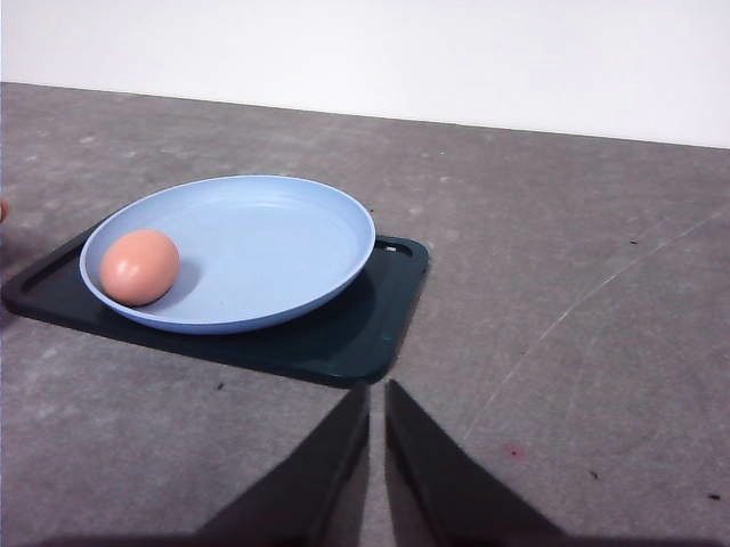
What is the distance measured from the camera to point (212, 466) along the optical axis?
243 millimetres

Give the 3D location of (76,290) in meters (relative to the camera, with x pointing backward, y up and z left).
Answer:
(-0.352, -0.012, 0.202)

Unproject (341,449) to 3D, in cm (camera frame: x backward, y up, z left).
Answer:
(-8.8, -3.0, 0.6)

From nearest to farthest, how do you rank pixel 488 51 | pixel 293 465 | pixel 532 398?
pixel 293 465
pixel 532 398
pixel 488 51

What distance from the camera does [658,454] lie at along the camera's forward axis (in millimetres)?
256

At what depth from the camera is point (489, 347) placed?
320 millimetres

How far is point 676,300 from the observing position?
36.8 centimetres

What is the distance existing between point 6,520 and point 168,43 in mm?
699

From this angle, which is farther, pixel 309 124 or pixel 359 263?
pixel 309 124

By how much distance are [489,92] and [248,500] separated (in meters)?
0.69

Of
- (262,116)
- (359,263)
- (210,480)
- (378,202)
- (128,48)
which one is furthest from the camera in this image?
(128,48)

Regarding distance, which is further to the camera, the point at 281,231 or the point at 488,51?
the point at 488,51

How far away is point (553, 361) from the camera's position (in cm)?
31.1

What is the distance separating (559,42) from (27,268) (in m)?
0.61

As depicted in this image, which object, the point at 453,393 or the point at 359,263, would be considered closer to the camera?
the point at 453,393

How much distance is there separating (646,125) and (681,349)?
434 millimetres

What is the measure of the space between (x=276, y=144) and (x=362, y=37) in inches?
7.65

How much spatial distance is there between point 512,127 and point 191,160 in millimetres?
415

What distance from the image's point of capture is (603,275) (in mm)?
394

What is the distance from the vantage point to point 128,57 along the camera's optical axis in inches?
30.35

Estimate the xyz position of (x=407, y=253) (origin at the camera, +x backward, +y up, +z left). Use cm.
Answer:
(-40.4, 1.5, -2.6)

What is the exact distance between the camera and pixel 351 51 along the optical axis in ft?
2.28

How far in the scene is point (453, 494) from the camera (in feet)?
0.25
